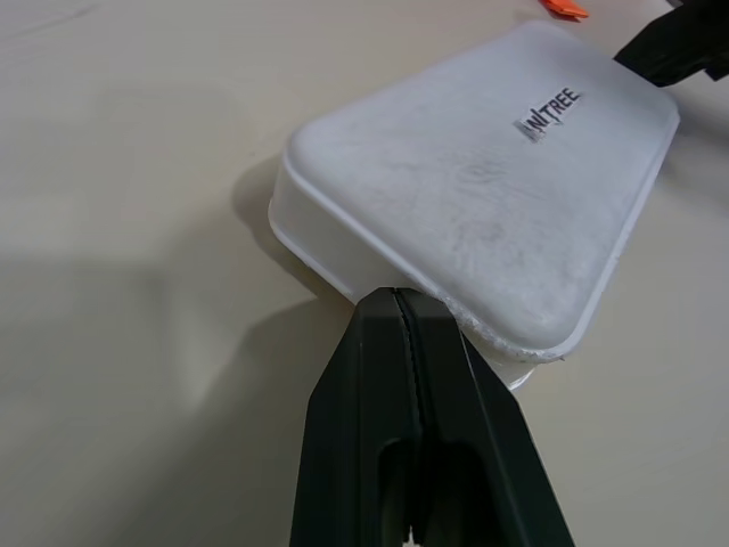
Say whether pixel <516, 317> sits closer to the lens than pixel <527, 181> does. Return JSON.

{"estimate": true}

Need depth of pixel <510, 370> from the camera. I need it in cm. Return JSON.

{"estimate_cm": 9.4}

What depth does the camera see pixel <474, 213> at, in cm? Return JSON.

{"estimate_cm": 10.5}

Range to pixel <568, 241>, in cm? Return JSON.

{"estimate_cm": 10.9}

Pixel <527, 181> is how far from pixel <474, 213>, in cm? Return JSON.

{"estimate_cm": 2.6}

Estimate depth: pixel <491, 157>. I need it in cm. Return JSON.

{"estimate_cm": 12.2}

Need depth of pixel <554, 122> from the camera. I need it in cm. Return JSON.

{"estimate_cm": 14.7}

